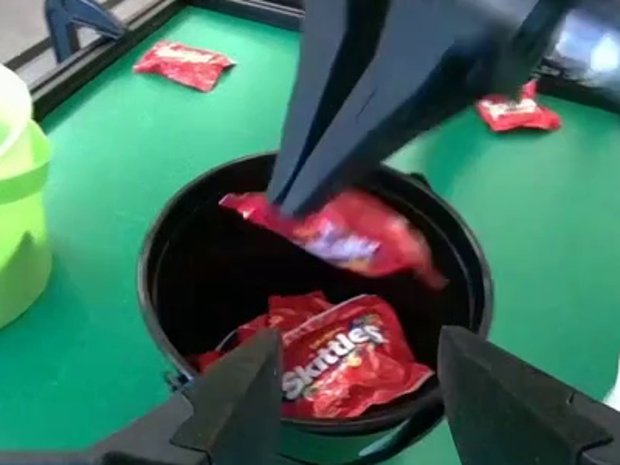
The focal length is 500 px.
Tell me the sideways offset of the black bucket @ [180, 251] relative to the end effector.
left 7 cm
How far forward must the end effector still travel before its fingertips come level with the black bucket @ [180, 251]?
12 cm
